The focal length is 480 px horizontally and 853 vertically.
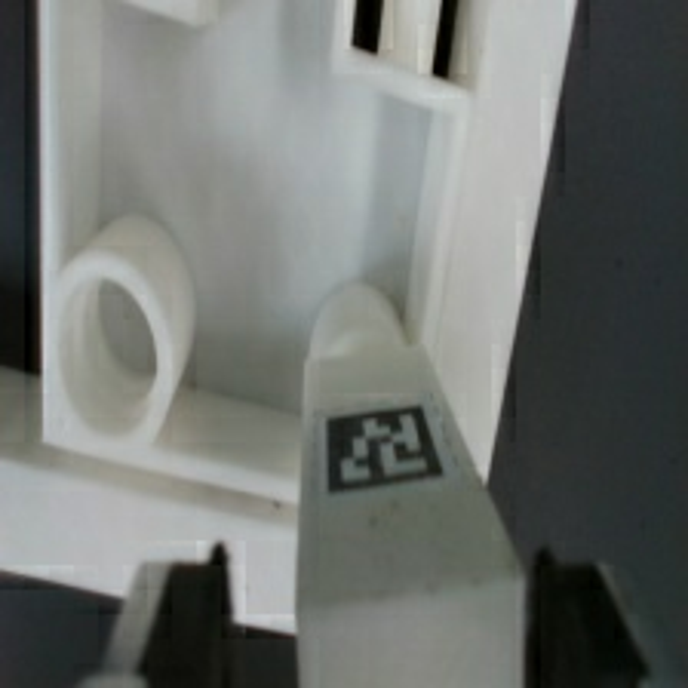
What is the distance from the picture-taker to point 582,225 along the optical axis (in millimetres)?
160

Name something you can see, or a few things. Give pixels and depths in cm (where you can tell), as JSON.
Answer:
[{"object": "white framed chair panel", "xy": [262, 185], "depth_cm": 15.1}, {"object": "white chair post", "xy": [385, 462]}, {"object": "round ring", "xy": [118, 333]}]

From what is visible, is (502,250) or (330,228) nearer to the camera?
(502,250)

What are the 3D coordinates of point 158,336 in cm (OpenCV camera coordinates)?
(-5.2, 0.0, 13.2)

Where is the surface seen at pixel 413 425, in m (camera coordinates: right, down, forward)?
(0.012, 0.009, 0.088)

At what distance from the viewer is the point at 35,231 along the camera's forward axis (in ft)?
0.491

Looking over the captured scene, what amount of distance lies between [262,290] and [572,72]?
10.4 centimetres

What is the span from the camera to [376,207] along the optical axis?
0.154 meters

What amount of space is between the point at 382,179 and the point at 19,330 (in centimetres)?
11.9

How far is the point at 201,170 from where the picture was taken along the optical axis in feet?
0.489

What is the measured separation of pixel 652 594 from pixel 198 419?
0.175 metres

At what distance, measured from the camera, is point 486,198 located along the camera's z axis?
0.126 meters

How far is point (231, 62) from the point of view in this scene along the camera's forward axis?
14.4cm

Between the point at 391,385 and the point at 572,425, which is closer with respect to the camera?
the point at 391,385

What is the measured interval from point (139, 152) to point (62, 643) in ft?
0.351

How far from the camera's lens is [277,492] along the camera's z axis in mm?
145

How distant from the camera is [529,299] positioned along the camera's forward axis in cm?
16.3

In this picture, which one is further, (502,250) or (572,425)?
(572,425)
